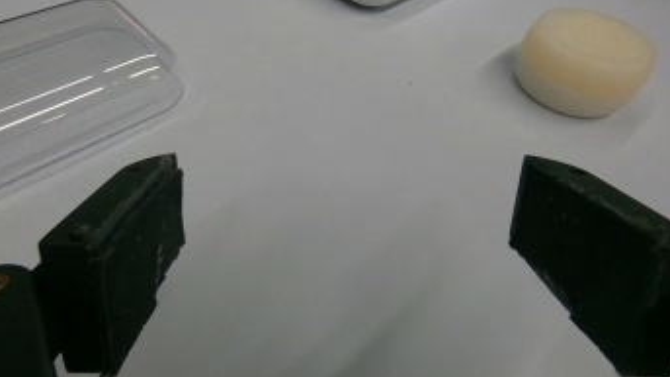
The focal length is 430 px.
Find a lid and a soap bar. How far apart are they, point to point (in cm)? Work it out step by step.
Lid: pixel (22, 96), depth ~ 22.5 cm
Soap bar: pixel (586, 63), depth ~ 22.1 cm
Offset across the image ~ 29.9 cm
Depth offset = 22.5 - 22.1 = 0.4 cm
Straight-line distance = sqrt(offset across the image**2 + depth offset**2) = sqrt(29.9**2 + 0.4**2) = 29.9 cm
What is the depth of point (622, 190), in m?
0.210
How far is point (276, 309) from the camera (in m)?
0.161
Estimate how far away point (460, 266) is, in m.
0.178
